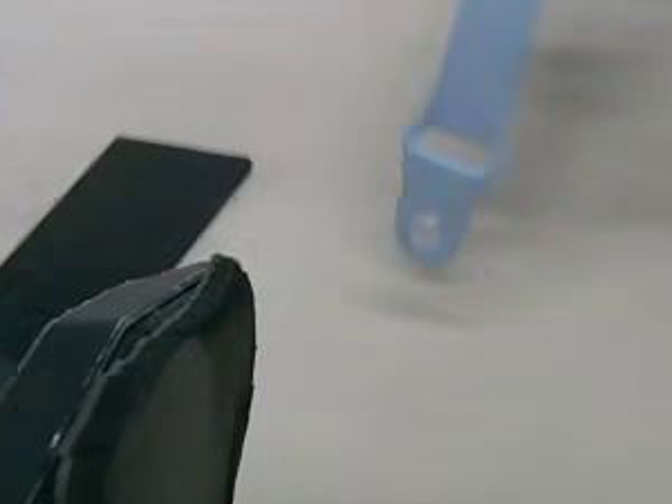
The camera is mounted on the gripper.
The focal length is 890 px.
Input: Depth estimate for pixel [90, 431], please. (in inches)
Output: 2.5 inches, roughly.
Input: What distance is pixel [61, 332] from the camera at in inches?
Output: Looks like 3.0 inches.
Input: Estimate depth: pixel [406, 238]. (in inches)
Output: It's 10.3 inches away.
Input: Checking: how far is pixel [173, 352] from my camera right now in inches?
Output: I'd say 2.9 inches.
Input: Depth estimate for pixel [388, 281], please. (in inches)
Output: Around 10.0 inches.
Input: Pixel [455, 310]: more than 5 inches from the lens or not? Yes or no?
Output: Yes.
